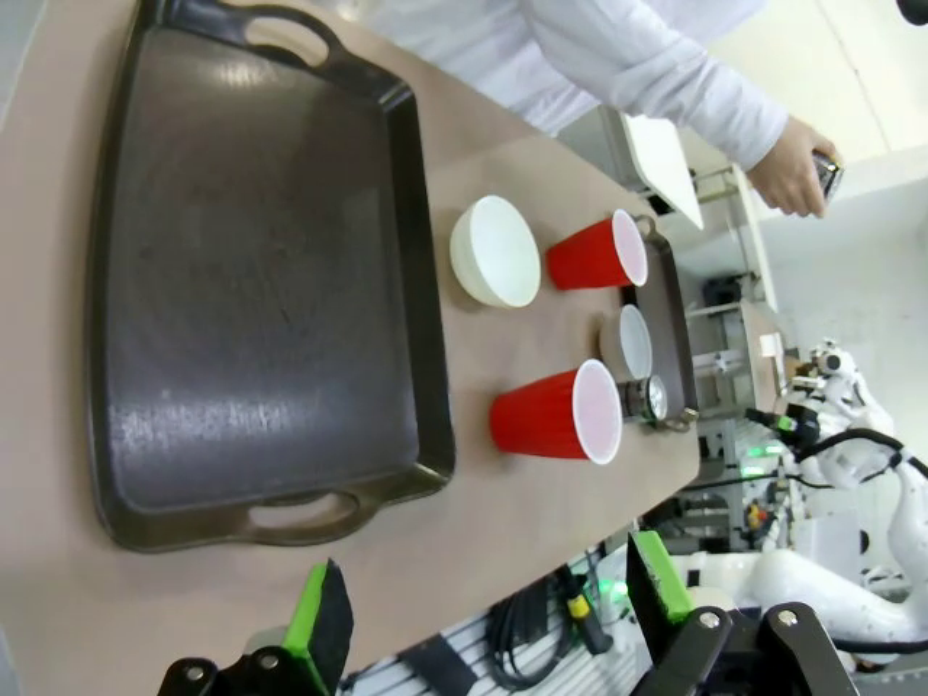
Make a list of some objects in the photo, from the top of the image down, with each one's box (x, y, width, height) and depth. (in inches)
1. large black tray: [86, 0, 368, 551]; 13.2 in
2. white bowl: [451, 196, 90, 111]; 19.4 in
3. red plastic cup: [545, 210, 103, 80]; 23.5 in
4. small dark tray: [622, 218, 75, 202]; 39.6 in
5. white bowl: [599, 304, 53, 79]; 28.1 in
6. red plastic cup: [490, 360, 132, 105]; 17.7 in

